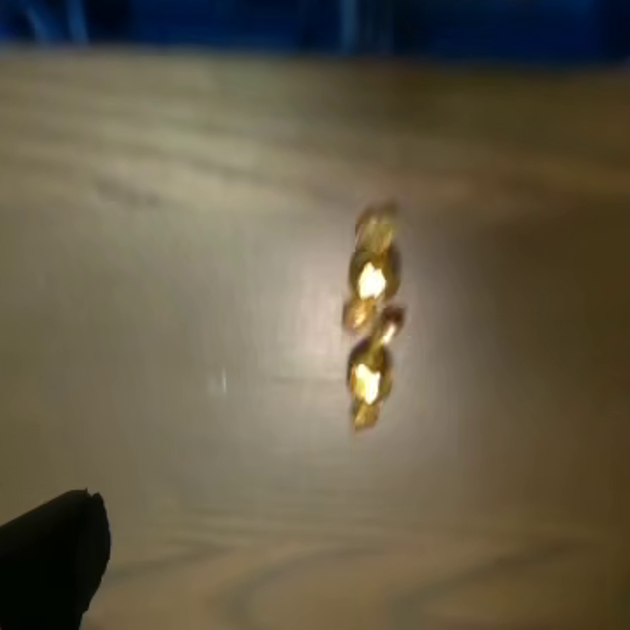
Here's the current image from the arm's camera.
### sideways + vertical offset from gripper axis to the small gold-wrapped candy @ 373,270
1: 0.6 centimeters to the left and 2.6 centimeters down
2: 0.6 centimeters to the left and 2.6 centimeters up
1

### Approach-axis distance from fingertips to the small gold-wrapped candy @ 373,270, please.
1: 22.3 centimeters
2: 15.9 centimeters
2

